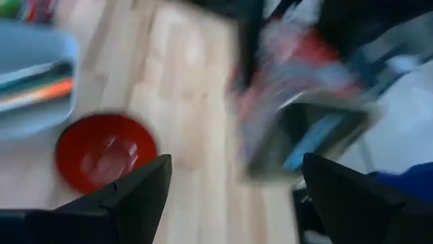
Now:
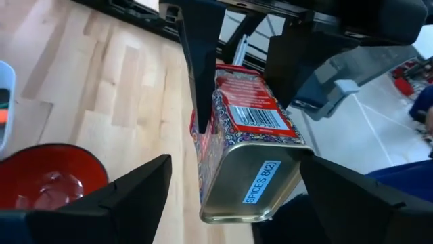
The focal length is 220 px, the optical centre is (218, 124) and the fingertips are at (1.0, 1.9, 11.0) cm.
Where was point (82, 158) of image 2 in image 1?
[134, 126]
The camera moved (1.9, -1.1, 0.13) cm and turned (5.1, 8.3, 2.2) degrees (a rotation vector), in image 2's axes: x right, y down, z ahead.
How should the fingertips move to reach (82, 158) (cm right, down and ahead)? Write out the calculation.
In image 1: (134, 126)
Lens distortion: small, but the point shifts too little to triangulate reliably
Estimated depth ≈ 27.9 cm
Right of the camera ≈ -17.5 cm
Down from the camera ≈ 4.4 cm
Offset = (right, down, depth) - fingertips = (-17.5, 4.4, 27.9) - (1.0, 1.9, 11.0) = (-18.5, 2.5, 16.9) cm
If I closed now, would that point be between the fingertips? no
